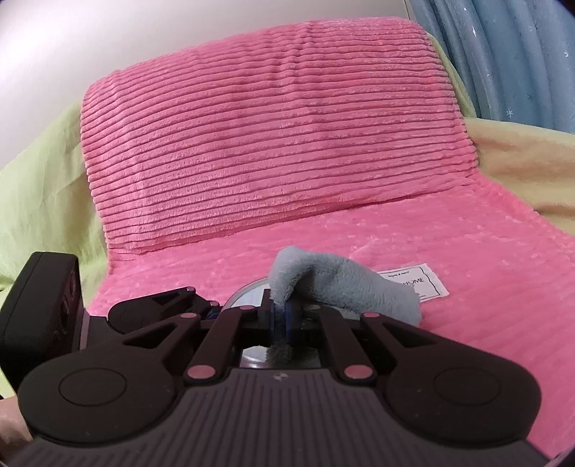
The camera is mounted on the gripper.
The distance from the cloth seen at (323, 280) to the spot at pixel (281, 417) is nine centimetres.
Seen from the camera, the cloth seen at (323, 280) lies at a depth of thirteen centimetres.
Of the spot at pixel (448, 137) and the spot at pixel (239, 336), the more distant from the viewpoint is the spot at pixel (448, 137).
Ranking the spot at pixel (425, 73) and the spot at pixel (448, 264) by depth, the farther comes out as the spot at pixel (425, 73).
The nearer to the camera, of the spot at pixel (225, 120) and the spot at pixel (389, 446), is the spot at pixel (389, 446).
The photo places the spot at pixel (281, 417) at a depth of four centimetres.
